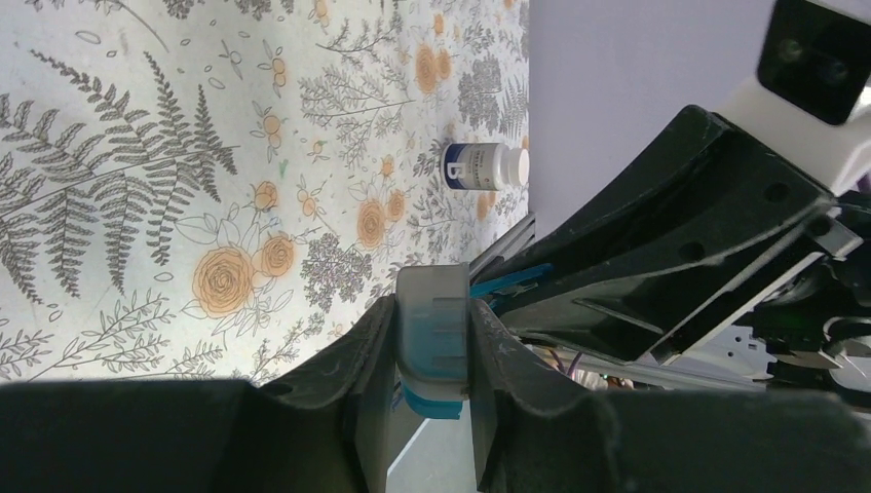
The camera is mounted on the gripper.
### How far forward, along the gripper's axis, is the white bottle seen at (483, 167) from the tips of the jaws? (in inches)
11.0 in more.

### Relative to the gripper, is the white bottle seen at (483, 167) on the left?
No

